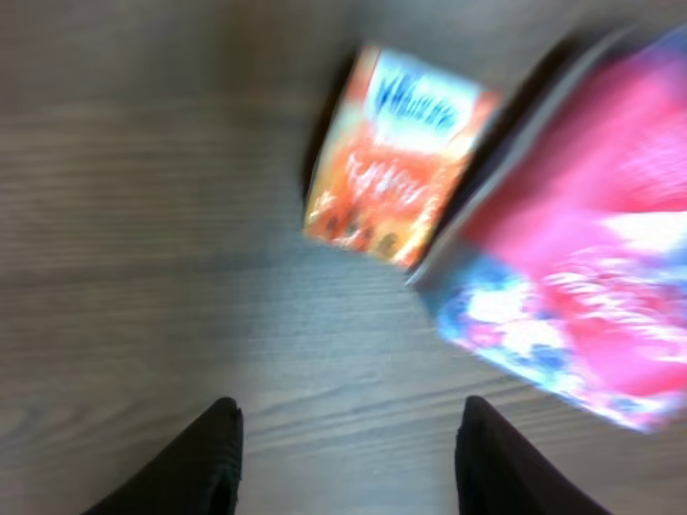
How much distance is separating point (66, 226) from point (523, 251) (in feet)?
0.647

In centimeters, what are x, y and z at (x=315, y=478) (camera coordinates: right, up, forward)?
(-1.9, -14.8, 31.0)

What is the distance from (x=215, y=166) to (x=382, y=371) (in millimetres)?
143

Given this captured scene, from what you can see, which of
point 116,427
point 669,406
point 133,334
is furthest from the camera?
point 116,427

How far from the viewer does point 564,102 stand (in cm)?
15.6

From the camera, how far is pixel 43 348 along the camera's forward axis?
0.248 metres

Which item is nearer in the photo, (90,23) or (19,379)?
(90,23)

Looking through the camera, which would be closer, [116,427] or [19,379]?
[19,379]

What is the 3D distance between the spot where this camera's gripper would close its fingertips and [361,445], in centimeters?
21.7

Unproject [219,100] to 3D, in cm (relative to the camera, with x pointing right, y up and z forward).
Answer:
(-5.0, 6.3, 18.6)

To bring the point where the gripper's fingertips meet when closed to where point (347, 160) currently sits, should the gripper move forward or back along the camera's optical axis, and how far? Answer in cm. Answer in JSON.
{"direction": "forward", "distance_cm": 6.5}

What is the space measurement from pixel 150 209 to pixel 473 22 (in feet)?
0.508

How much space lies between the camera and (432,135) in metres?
0.153

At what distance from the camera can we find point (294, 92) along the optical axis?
7.29 inches

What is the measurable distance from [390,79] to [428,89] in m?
0.013

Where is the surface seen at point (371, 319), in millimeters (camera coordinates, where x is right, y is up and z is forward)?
(14, -32, 243)

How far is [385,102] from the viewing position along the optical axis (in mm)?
149

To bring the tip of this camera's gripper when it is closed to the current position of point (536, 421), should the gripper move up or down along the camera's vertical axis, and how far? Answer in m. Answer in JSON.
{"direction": "down", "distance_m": 0.067}

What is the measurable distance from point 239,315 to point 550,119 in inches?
6.59

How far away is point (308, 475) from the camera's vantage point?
1.014 ft

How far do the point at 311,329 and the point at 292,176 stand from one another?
0.279ft

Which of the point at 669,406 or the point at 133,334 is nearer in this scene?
the point at 669,406

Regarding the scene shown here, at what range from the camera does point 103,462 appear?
0.297m

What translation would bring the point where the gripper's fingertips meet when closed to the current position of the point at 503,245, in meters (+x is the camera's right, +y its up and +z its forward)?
(0.058, 0.038, 0.071)

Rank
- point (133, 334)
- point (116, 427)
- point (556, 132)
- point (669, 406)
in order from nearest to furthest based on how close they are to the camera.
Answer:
1. point (556, 132)
2. point (669, 406)
3. point (133, 334)
4. point (116, 427)

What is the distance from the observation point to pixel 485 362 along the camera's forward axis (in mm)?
260

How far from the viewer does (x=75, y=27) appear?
0.172m
